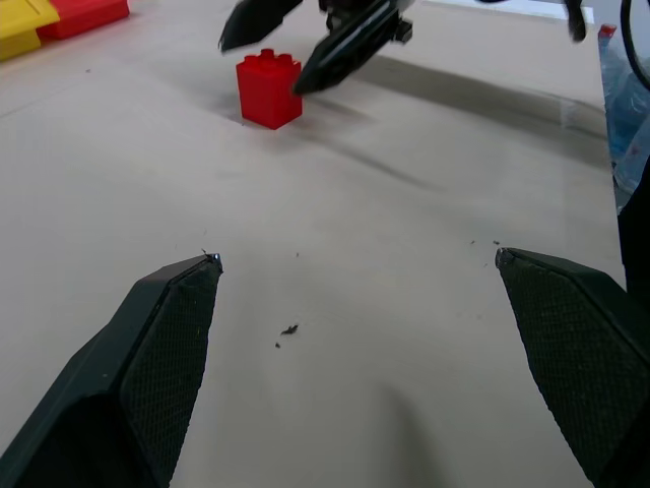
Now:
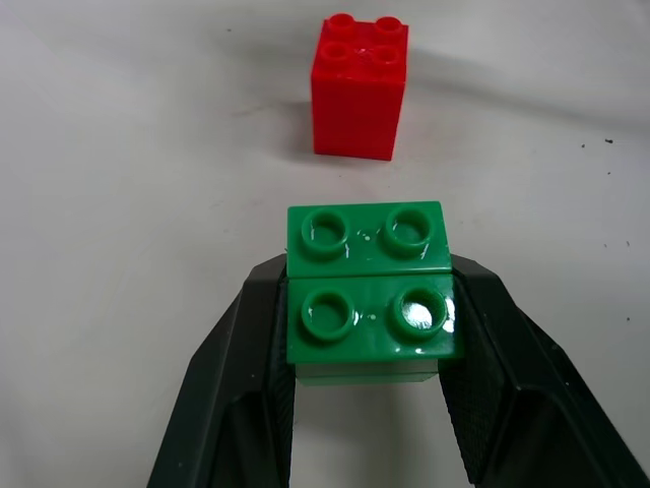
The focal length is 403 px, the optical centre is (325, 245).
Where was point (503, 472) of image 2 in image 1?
on the gripper
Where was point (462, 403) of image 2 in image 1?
on the gripper
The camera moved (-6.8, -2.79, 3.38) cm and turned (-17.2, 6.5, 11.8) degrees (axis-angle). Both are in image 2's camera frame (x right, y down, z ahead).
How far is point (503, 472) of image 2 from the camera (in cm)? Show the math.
Same point in image 1: it moves with the camera, so can't triangulate
Depth by eye ~ 6.4 cm
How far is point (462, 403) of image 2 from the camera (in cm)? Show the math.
Same point in image 1: it moves with the camera, so can't triangulate
Depth by eye ~ 7.4 cm
